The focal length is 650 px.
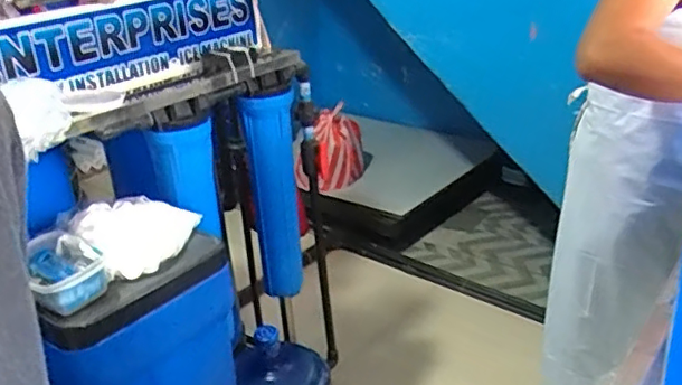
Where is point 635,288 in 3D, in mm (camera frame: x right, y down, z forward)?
(519, 168, 1146)

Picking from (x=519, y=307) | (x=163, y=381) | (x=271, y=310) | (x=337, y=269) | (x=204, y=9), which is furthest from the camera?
(x=337, y=269)

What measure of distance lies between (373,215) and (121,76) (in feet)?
4.551

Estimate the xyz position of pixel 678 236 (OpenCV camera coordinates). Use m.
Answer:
(0.572, 0.075, 1.104)

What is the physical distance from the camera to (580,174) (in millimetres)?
1160

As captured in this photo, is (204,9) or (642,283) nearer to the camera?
(642,283)

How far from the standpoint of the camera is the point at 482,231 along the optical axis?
2.602m

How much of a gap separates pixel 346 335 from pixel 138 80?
1.096 metres

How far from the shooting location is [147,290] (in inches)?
40.80

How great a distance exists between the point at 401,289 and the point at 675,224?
1245 millimetres

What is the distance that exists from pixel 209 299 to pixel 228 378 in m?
0.217

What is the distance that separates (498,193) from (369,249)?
65.3 cm

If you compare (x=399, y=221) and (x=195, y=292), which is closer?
(x=195, y=292)

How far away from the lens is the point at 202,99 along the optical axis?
4.070ft

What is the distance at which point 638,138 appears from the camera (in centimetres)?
105.0

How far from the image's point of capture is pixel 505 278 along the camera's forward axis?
229.8cm

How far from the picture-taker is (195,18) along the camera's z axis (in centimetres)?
130.6

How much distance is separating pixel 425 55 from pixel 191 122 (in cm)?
105.1

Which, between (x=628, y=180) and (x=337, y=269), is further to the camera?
(x=337, y=269)

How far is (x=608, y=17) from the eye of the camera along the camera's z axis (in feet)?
2.951

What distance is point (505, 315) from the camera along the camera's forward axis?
2.116 m

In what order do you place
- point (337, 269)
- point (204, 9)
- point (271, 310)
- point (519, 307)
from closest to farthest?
point (204, 9), point (271, 310), point (519, 307), point (337, 269)

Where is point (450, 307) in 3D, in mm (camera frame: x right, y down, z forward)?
(365, 383, 2178)
